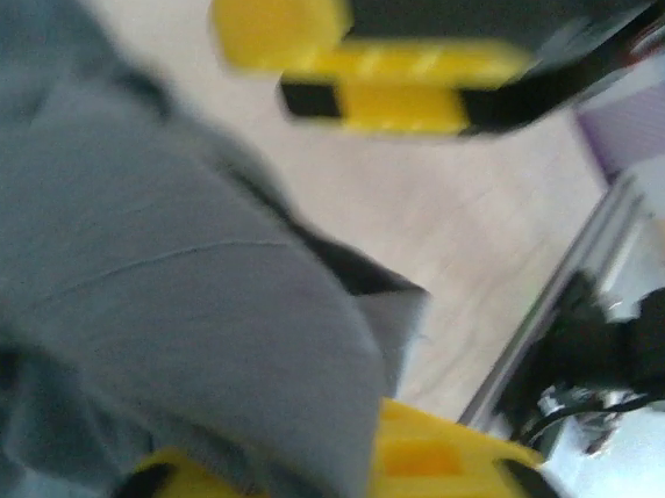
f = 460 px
depth to the point at (x=262, y=185) (centimetres) = 27.1
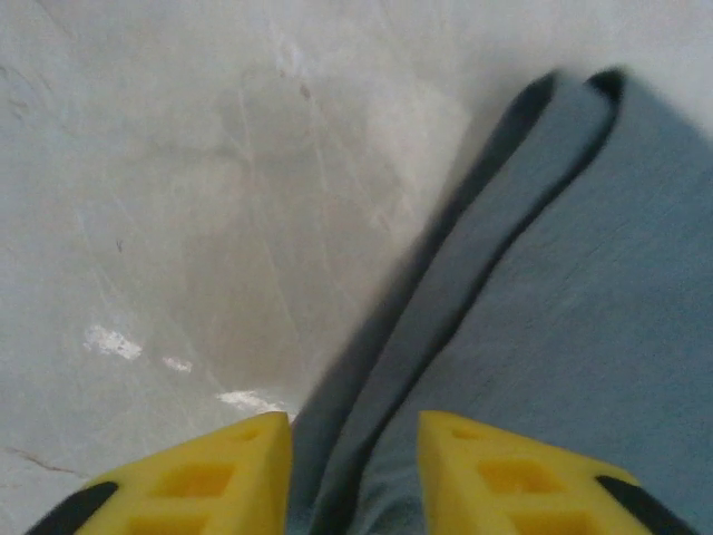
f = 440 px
depth to the point at (x=44, y=326) (centimetres) = 9.4
